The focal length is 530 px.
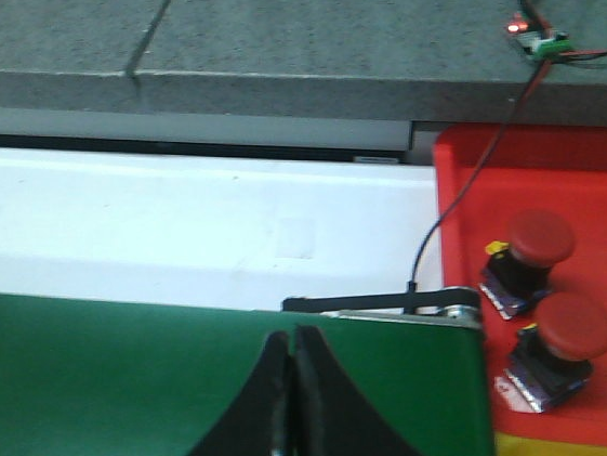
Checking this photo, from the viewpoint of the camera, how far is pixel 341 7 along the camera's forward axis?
458 mm

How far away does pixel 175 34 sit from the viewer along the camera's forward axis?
0.447 m

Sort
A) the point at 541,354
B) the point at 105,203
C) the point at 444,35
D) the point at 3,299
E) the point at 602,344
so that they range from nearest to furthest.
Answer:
the point at 602,344
the point at 541,354
the point at 3,299
the point at 444,35
the point at 105,203

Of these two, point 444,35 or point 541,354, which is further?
point 444,35

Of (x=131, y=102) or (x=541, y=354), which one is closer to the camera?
(x=541, y=354)

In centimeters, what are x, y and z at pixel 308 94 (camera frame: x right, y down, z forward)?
(0.4, -10.3, 40.9)

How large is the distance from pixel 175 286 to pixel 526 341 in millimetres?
243

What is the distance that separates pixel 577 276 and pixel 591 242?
3.4 cm

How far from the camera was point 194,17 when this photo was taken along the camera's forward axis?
0.463 m

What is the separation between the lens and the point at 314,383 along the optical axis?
0.295ft

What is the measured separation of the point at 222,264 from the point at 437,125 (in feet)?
0.687

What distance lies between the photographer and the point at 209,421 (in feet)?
0.880

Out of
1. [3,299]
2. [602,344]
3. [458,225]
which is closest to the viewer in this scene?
[602,344]

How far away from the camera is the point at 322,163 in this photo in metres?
0.473

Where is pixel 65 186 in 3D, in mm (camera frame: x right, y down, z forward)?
(-216, -37, 480)

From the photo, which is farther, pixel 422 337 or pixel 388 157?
pixel 388 157

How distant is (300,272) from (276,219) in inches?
2.27

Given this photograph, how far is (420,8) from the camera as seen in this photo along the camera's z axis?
44.8 cm

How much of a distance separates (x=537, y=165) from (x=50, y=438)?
39.4 centimetres

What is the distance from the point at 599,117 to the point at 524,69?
6.6cm

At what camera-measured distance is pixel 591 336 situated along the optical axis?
0.893 ft

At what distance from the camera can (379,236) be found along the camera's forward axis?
0.417 meters

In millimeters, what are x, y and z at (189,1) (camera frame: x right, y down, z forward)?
(-103, -205, 481)
